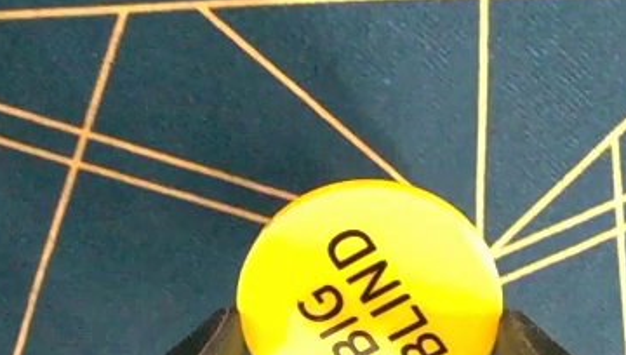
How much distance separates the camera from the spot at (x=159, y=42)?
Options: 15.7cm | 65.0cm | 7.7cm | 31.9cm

15.7cm

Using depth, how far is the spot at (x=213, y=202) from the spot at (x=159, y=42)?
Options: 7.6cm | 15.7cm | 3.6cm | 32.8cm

3.6cm

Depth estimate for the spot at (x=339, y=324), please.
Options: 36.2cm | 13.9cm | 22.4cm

13.9cm

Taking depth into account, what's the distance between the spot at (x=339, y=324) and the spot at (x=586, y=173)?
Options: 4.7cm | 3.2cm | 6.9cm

6.9cm

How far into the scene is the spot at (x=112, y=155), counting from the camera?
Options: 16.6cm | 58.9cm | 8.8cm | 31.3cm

16.6cm

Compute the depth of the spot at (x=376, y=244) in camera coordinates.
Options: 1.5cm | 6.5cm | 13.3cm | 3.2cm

13.3cm

